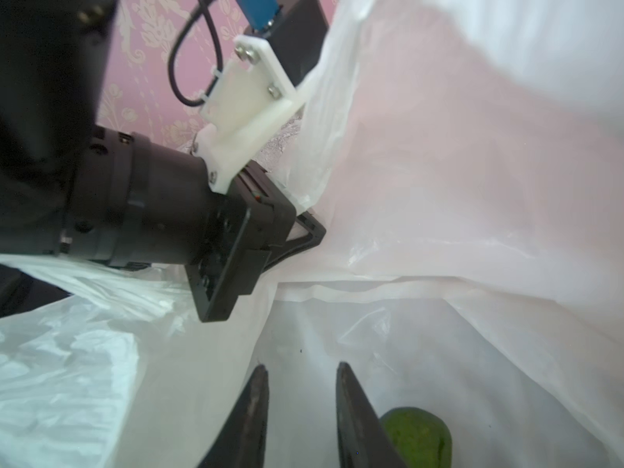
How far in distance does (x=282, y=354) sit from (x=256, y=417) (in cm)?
15.0

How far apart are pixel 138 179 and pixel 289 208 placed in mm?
66

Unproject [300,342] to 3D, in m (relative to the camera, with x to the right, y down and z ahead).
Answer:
(-0.010, 0.083, 0.218)

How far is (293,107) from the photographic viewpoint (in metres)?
0.126

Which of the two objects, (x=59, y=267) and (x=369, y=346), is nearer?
(x=59, y=267)

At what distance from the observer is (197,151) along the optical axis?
0.145m

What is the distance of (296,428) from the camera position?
0.184m

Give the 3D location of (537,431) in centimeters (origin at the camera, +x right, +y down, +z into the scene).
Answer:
(13.1, 10.8, 16.2)

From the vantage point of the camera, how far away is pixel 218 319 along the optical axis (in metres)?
0.129

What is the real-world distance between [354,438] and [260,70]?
13.5 centimetres

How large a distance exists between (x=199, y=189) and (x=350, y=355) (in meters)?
0.158

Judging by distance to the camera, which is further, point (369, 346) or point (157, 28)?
point (157, 28)

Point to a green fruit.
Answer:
(416, 438)

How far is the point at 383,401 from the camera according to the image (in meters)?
0.183

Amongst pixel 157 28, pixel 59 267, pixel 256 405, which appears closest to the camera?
pixel 256 405

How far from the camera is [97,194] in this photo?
0.098 meters

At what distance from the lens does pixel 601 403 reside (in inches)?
6.40

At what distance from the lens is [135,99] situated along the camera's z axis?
0.466 meters
